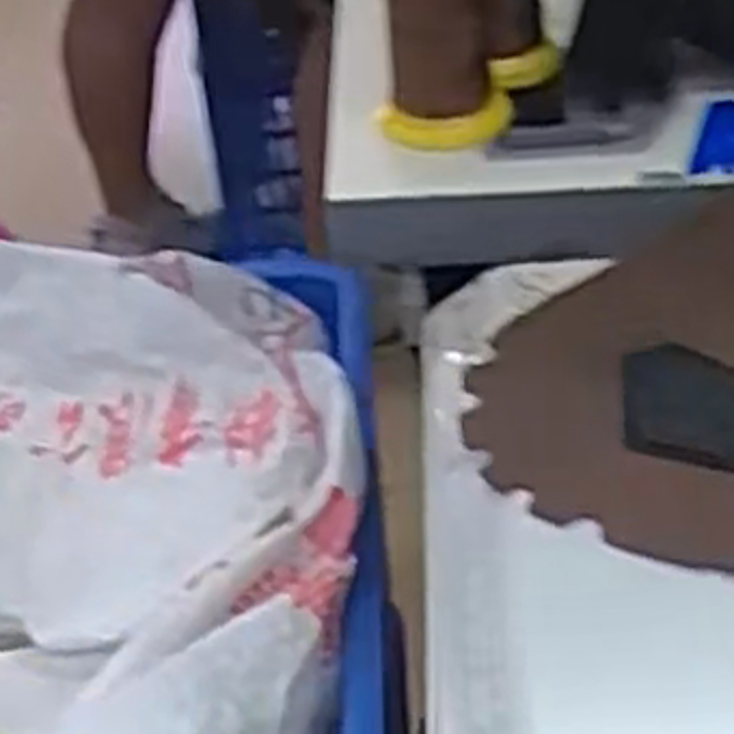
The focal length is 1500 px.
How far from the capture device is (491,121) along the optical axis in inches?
26.87

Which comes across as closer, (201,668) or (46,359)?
(201,668)

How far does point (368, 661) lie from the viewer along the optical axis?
732mm

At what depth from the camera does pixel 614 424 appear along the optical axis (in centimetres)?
54.4

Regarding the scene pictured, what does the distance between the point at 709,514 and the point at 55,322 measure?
17.70 inches

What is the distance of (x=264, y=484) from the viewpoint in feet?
2.365

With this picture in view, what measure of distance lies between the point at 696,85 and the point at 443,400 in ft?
0.750

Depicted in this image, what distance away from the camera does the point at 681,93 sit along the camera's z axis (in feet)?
2.309

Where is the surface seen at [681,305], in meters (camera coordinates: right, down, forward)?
(0.124, -0.025, 0.589)

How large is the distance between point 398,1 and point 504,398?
0.199m

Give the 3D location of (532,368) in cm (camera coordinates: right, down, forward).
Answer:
(6.4, 0.0, 57.4)

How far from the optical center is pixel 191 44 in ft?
5.228

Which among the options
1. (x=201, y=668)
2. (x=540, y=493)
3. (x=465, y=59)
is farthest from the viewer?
(x=465, y=59)

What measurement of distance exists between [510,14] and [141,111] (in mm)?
1102

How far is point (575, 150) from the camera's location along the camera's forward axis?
2.228 feet

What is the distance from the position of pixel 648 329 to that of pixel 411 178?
0.145 m

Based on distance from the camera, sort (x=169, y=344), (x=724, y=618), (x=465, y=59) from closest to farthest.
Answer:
1. (x=724, y=618)
2. (x=465, y=59)
3. (x=169, y=344)

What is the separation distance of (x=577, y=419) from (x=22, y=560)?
343 mm

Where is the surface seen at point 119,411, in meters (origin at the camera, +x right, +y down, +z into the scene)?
(-0.130, 0.024, 0.806)

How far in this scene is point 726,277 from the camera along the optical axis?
1.965 ft

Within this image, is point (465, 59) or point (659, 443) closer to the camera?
point (659, 443)

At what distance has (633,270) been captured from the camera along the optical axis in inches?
24.27

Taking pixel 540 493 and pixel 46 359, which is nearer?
pixel 540 493
